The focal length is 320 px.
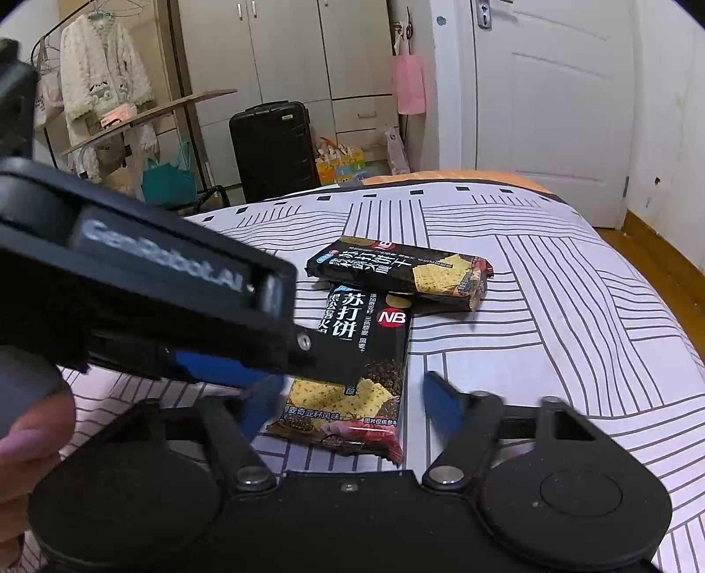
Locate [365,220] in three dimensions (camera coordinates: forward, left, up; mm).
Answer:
(318, -16, 86)

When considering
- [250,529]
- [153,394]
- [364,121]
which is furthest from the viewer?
[364,121]

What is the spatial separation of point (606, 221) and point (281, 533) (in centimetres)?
166.6

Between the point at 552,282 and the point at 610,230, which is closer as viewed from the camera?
the point at 552,282

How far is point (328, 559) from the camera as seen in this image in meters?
0.038

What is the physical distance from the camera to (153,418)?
0.231ft

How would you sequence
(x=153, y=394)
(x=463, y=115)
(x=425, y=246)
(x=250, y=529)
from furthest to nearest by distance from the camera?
(x=463, y=115) → (x=425, y=246) → (x=153, y=394) → (x=250, y=529)

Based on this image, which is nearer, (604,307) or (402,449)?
(402,449)

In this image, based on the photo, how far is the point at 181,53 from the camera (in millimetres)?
1072

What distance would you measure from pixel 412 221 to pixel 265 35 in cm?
153.0

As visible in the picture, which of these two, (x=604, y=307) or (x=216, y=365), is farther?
(x=604, y=307)

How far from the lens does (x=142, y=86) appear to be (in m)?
1.117

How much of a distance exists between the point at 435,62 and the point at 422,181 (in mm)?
821

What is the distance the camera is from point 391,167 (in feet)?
5.089

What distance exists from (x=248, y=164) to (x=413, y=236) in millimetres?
1332

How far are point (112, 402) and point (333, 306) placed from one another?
0.161 metres

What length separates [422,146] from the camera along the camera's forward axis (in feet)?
4.035

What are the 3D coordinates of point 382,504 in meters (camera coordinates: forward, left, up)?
(0.051, -0.006, -0.035)

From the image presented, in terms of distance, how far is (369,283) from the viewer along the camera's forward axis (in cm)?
20.0

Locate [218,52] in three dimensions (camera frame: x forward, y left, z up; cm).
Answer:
(112.6, 62.2, 121.2)

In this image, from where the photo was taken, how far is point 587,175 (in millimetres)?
1016

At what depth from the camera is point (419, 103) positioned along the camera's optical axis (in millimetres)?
1065

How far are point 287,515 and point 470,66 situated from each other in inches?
48.27
